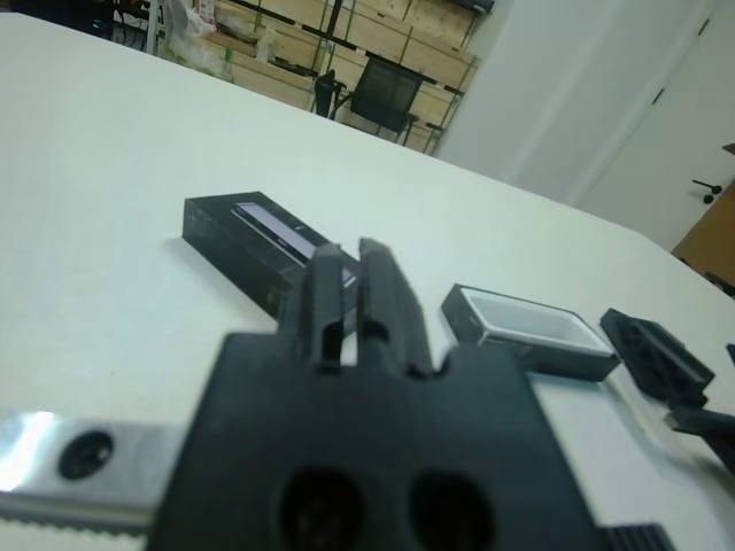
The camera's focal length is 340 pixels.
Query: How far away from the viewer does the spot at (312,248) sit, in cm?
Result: About 18.8 cm.
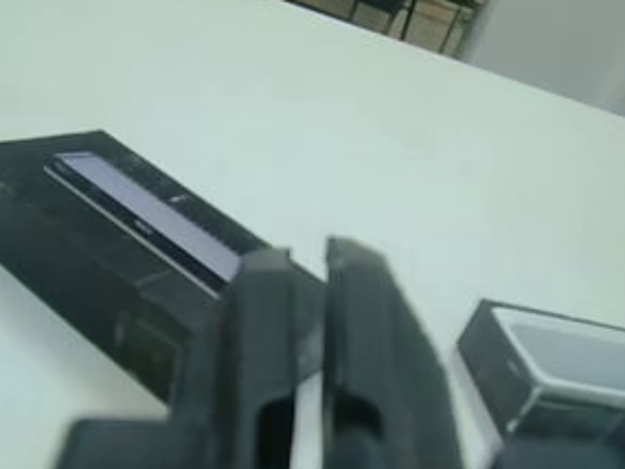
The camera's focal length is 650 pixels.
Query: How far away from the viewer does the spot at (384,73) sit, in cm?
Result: About 55.4 cm.
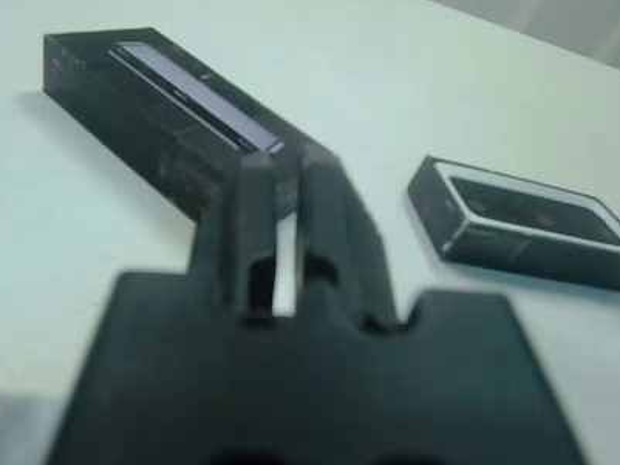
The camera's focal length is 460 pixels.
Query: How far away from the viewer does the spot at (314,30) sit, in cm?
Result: About 37.3 cm.
